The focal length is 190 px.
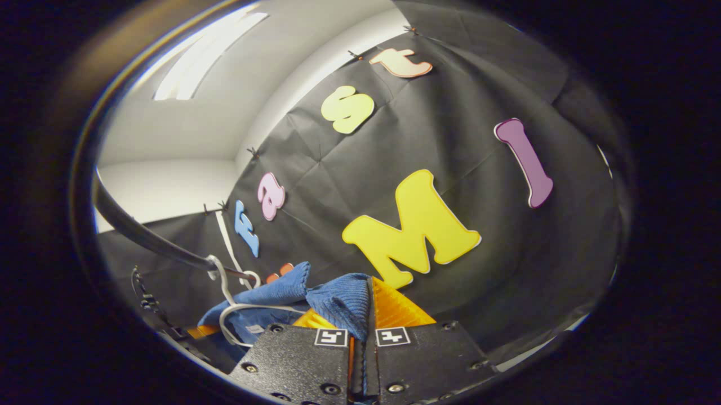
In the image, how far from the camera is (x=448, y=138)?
17.12 inches

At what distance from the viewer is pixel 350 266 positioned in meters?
0.582

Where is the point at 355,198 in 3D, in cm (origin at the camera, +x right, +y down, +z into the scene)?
(-2.1, -3.0, 57.7)

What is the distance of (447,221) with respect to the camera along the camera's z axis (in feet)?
1.451

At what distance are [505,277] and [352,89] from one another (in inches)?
37.11

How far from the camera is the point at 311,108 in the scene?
2.284ft

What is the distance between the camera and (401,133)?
1.665ft

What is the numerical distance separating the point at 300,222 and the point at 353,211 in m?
0.249

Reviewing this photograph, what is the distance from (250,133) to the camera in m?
1.500

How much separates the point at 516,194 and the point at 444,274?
32.5 cm

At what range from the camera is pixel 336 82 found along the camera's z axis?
0.641 metres

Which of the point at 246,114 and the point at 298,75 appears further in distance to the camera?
the point at 246,114

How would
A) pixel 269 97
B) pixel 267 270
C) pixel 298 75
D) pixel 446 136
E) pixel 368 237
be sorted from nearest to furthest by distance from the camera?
pixel 446 136, pixel 368 237, pixel 267 270, pixel 298 75, pixel 269 97

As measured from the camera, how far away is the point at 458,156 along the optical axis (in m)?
0.425

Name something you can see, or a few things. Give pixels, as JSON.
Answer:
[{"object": "bright light panel", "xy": [203, 50]}]

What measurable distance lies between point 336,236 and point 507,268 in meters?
0.562

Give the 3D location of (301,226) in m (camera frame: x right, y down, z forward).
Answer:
(-0.238, 0.092, 0.683)

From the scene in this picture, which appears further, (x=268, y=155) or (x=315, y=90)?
(x=268, y=155)
